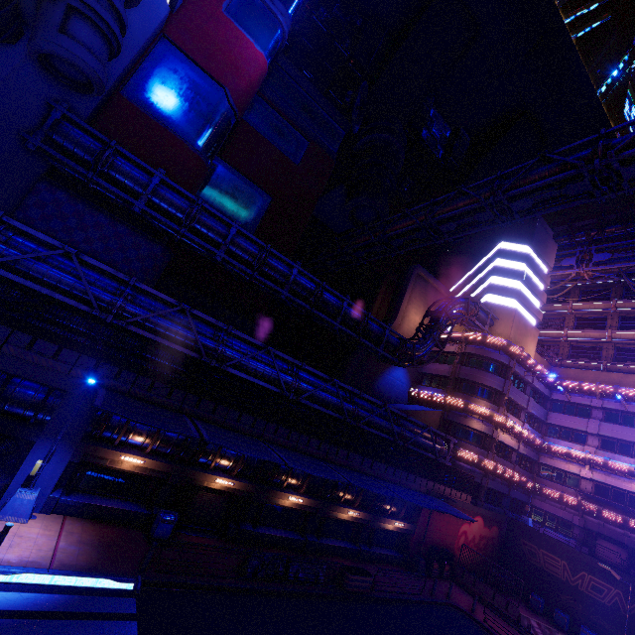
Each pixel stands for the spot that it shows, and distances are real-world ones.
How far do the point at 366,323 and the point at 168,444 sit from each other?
1657 cm

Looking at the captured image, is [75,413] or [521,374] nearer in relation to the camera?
[75,413]

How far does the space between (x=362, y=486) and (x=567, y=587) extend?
84.2ft

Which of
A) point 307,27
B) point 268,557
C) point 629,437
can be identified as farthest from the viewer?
point 307,27

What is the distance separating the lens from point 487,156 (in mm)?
60625

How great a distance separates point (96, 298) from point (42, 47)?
31.9 ft

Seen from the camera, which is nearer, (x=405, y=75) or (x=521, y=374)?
(x=521, y=374)

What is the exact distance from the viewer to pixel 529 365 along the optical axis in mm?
36281

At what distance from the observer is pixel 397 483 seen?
24.8m

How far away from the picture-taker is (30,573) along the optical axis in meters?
10.6

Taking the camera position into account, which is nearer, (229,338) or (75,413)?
(75,413)

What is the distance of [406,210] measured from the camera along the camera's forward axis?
25.8 metres

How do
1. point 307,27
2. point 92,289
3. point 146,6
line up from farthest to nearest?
point 307,27 > point 146,6 > point 92,289

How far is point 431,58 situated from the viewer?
5066 cm

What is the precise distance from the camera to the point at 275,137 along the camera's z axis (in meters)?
33.5

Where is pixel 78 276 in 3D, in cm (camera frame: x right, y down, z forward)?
(-1070, -185, 1423)

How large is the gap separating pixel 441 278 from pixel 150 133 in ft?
126

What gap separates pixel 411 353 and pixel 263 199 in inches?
835

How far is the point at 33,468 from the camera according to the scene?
1312cm

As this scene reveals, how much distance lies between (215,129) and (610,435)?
46.9m

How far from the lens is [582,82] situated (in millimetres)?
57562

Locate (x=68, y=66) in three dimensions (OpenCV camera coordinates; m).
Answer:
(-10.38, -10.47, 13.27)

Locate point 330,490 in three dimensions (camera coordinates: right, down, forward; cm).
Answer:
(92, 1195, 2191)
